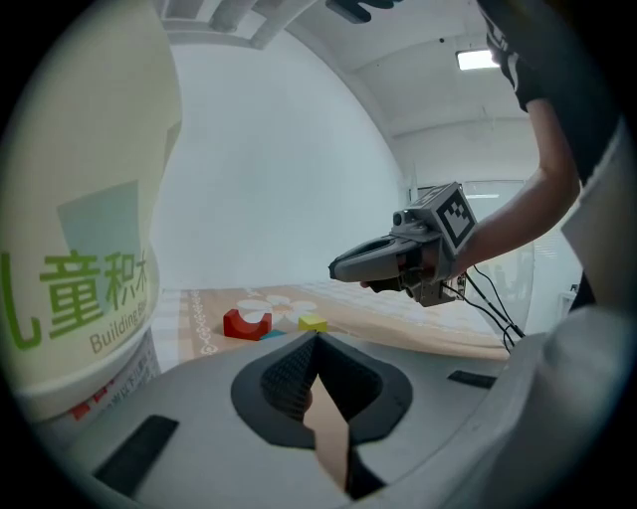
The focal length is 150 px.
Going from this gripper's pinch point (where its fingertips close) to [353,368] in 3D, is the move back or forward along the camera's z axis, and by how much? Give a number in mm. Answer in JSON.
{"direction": "back", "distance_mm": 49}

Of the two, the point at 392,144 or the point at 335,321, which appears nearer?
the point at 335,321

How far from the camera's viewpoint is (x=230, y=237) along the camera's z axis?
0.410m

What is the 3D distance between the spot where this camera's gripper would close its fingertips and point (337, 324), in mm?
167

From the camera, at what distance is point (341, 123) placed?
0.844m

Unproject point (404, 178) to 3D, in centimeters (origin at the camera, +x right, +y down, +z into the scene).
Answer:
(157.0, -138.9, 236.7)

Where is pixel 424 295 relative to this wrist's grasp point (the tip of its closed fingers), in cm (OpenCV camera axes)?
(13.4, 0.3, 6.4)

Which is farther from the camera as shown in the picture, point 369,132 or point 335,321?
point 369,132

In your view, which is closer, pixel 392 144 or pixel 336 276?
pixel 336 276

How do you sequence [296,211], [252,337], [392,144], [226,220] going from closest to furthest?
[252,337] < [226,220] < [296,211] < [392,144]

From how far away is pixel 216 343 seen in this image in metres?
0.146

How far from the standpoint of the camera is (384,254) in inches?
6.12

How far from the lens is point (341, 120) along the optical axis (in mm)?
843

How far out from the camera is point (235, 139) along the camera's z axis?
1.271 ft

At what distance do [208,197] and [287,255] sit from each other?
331 millimetres

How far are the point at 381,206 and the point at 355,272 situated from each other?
4.503ft

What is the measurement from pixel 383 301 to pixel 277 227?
1.436ft

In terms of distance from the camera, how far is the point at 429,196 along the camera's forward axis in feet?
0.545

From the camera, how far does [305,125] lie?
1.978 ft

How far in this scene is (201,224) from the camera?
0.347 m

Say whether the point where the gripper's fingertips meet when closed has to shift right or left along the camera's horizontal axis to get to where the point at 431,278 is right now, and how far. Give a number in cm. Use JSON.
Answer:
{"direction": "right", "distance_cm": 12.6}

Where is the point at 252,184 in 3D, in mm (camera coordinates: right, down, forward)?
(-221, -232, 450)

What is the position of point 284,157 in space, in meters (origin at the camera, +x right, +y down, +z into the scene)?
(-0.139, -0.387, 0.533)

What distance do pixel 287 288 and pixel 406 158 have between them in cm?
323.3

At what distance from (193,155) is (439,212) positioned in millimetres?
567

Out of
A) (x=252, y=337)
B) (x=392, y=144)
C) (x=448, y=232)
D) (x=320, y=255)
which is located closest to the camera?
(x=448, y=232)
